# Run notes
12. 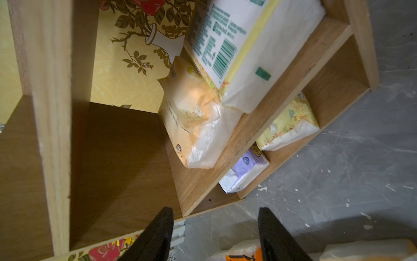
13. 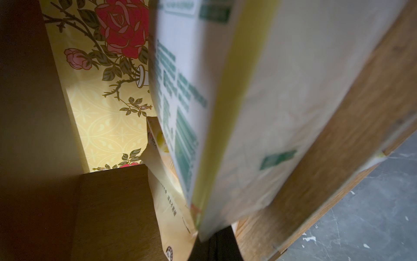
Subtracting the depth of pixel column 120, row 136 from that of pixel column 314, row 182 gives -0.456 m.
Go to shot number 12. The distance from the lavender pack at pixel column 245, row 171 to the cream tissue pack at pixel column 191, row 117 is 0.171 m.
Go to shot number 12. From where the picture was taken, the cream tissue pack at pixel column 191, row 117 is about 0.162 m away.
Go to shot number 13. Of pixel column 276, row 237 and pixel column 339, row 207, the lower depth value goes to pixel column 276, row 237.
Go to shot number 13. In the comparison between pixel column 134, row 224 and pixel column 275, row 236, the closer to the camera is pixel column 275, row 236.
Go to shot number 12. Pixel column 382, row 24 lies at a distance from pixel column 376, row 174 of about 0.204 m.
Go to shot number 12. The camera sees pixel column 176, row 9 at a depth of 0.413 m.
